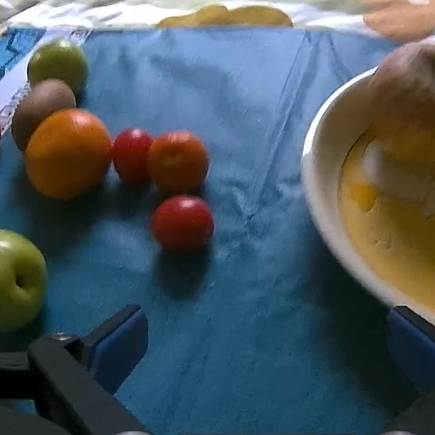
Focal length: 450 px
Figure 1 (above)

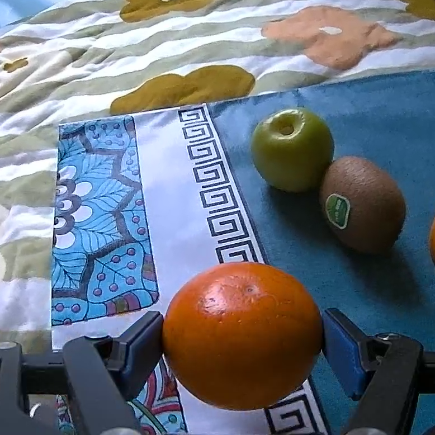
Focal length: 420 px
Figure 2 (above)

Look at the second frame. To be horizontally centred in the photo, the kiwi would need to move left.
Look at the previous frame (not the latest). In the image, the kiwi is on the left.
